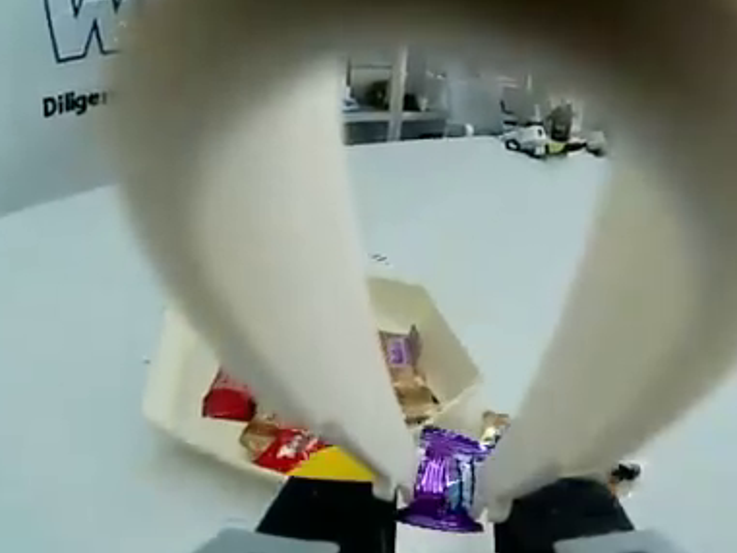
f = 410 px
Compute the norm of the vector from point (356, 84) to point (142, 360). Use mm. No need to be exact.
about 2732 millimetres

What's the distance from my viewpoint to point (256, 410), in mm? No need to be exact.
about 213 millimetres

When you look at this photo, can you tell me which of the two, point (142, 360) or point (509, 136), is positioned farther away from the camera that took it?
point (509, 136)

